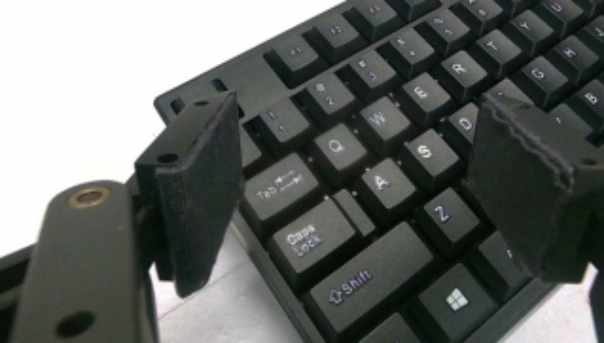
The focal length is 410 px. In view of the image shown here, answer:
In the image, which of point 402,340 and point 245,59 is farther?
point 245,59

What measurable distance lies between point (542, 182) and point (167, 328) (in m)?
0.113

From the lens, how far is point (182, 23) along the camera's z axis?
185 mm

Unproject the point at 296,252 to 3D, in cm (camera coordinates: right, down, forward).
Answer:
(-0.1, 2.3, 12.0)

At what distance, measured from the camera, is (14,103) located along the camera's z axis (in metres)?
0.168

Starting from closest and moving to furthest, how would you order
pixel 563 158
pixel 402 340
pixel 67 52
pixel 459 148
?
pixel 563 158 → pixel 402 340 → pixel 459 148 → pixel 67 52

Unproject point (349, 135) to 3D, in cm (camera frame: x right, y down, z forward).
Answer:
(1.6, -1.2, 13.5)

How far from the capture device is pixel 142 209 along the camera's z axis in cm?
7.6

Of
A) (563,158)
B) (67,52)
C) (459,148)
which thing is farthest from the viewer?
(67,52)

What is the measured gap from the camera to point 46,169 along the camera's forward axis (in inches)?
6.13

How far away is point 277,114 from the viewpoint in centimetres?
13.9

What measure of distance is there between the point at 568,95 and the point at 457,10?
0.179 ft

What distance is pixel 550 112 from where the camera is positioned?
138mm

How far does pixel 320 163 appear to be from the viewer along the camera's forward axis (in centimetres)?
13.4

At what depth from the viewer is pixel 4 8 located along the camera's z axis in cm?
19.0

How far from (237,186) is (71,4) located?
147 millimetres

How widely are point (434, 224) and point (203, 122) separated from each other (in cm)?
7.4

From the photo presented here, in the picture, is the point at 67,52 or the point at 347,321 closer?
the point at 347,321

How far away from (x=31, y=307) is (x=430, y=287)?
0.310 feet

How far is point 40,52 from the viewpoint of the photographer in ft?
0.589

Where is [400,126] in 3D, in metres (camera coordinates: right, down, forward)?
(0.033, -0.015, 0.136)

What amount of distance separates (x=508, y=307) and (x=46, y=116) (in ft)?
0.583

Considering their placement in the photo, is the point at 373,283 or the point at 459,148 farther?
the point at 459,148
